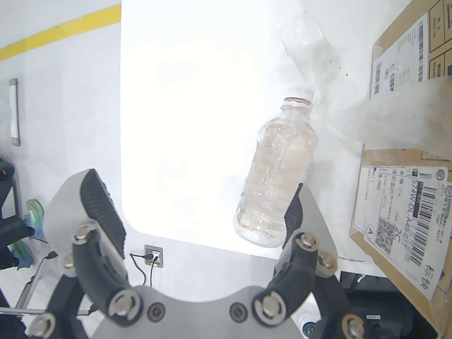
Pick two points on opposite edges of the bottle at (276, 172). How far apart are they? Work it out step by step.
True size ≈ 17.8 cm
Endpoints: (252, 242), (305, 89)
Apparent size = √((305 - 252)² + (242 - 89)²) = 162 px
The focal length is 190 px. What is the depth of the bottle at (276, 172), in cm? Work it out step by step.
Depth = focal length × true size / apparent size = 190 × 17.8 / 162 = 20.9 cm
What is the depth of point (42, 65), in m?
1.192
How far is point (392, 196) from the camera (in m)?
0.157
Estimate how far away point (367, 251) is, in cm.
19.2
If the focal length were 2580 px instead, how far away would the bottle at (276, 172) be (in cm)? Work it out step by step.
Depth = focal length × true size / apparent size = 2580 × 17.8 / 162 = 283.5 cm
